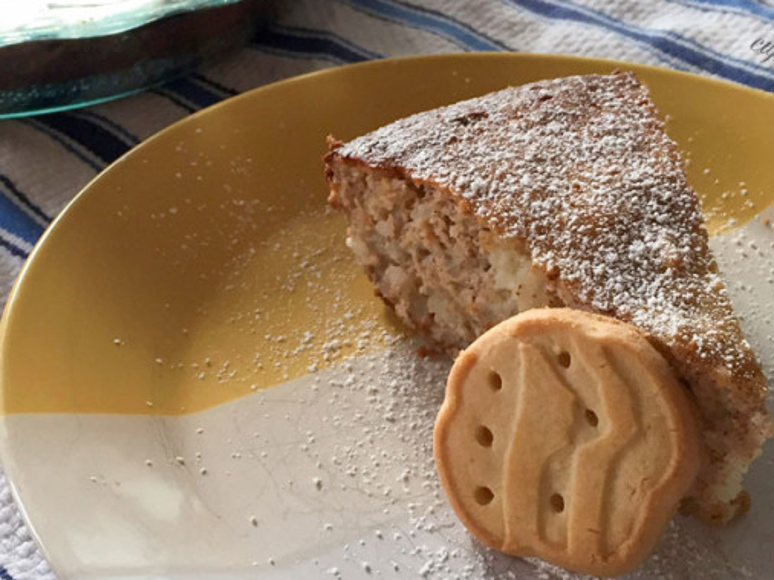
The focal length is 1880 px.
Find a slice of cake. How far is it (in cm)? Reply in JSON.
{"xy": [557, 242], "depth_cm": 35.6}
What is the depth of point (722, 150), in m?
0.409
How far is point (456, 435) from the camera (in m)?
0.336
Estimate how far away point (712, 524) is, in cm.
33.9
